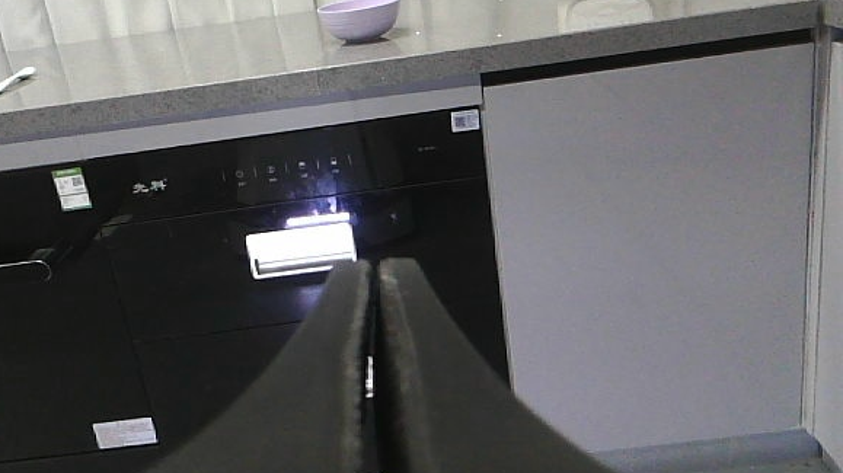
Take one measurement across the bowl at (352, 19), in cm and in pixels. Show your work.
Real span ~ 11.2 cm
Edges: (323, 23), (396, 15)
Span in the image = sqrt((396 - 323)**2 + (23 - 15)**2) = 73 px
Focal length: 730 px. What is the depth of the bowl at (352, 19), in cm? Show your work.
Depth = focal length * real span / span in the image = 730 * 11.2 / 73 = 112.0 cm
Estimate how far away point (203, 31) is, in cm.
151.3
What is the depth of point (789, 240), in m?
1.09
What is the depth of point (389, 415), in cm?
9.6
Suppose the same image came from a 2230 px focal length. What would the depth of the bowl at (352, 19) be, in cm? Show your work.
Depth = focal length * real span / span in the image = 2230 * 11.2 / 73 = 342.1 cm
